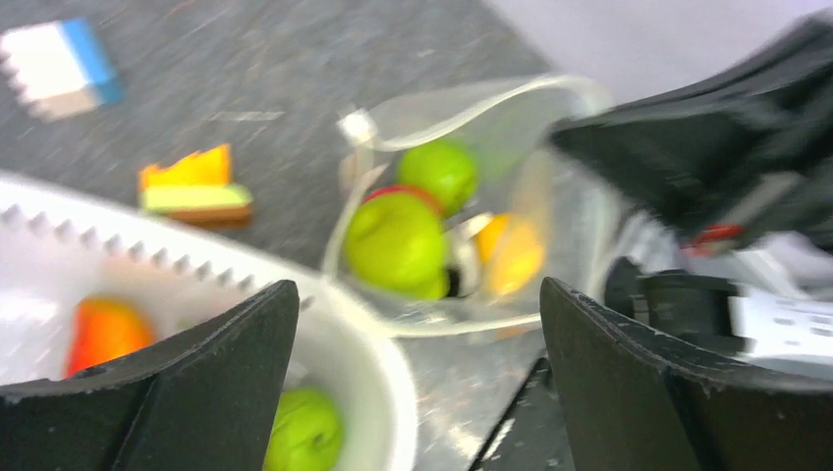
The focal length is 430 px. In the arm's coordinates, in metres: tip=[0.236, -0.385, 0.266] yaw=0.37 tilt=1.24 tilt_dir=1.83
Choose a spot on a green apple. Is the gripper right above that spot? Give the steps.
Green apple: at (438, 167)
Spot straight below the gripper: (363, 329)
Error right in the picture ≈ 0.068 m
Error up in the picture ≈ 0.146 m
Picture right, in the arm's axes = (cos(yaw), sin(yaw)) = (cos(0.37), sin(0.37)) = (0.932, 0.362)
Picture up, in the arm's axes = (-sin(yaw), cos(yaw)) = (-0.362, 0.932)
Move = error right * picture right + error up * picture up = 0.068 * (0.932, 0.362) + 0.146 * (-0.362, 0.932) = (0.011, 0.161) m
Goal = tip + move = (0.236, -0.385) + (0.011, 0.161) = (0.247, -0.224) m
Length of the move = sqrt(0.011^2 + 0.161^2) = 0.161 m
Lined up (within 0.02 m)? 0.161 >= 0.02, so no
